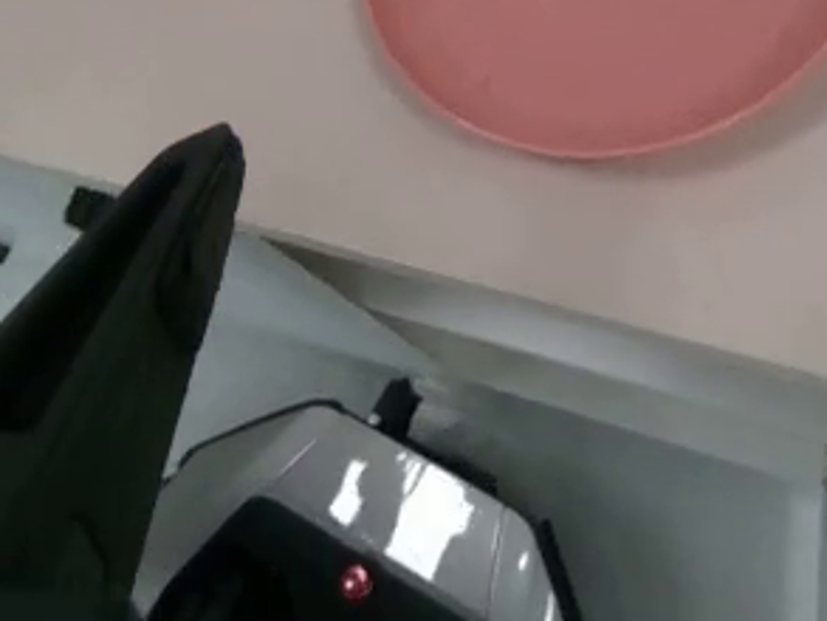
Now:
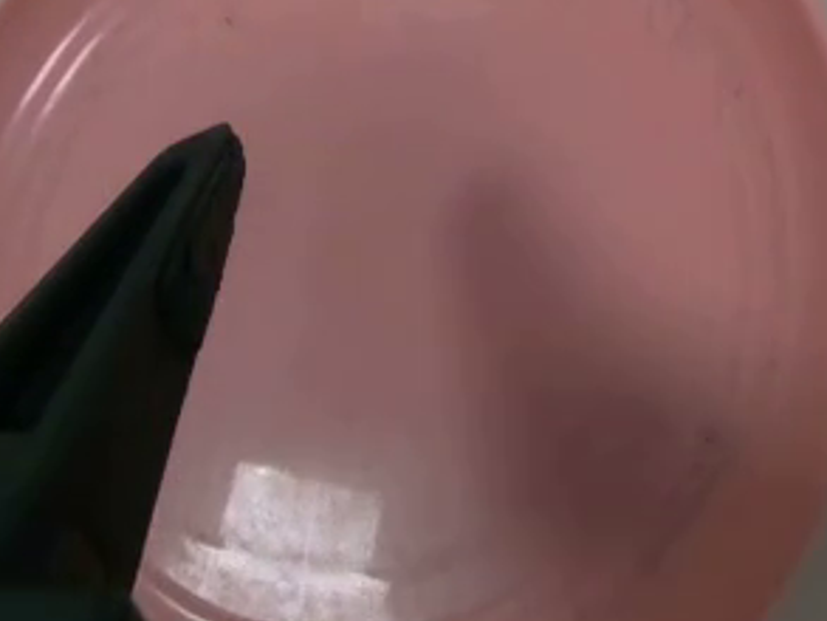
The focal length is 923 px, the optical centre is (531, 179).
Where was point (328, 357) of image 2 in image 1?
out of view
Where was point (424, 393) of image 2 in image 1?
[653, 6]
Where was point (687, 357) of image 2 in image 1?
out of view
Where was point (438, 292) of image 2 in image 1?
out of view
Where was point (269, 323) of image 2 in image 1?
out of view
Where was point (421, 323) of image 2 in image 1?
out of view
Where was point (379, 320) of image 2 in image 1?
out of view
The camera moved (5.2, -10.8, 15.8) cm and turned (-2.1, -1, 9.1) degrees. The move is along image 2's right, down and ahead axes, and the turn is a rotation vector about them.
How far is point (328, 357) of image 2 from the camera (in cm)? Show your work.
Match in image 1: out of view, so can't triangulate
Depth: about 15.1 cm
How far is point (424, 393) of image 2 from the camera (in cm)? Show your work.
Match in image 1: (653, 6)
Lens distortion: small
With the camera's turn undone = (653, 6) rotated by (2.1, 1, -9.1) degrees = (638, -48)
Disparity in y = -48 - 393 = -441 px
Pixels from centre = -48 - 179 = -227 px
Depth = (focal length * move down - pixels from centre * move ahead) / disparity = (923 * (-10.8) - (-227) * 15.8) / (-441) = (-9968.4 - (-3586.6)) / (-441) = -6381.8 / (-441) = 14.5 cm
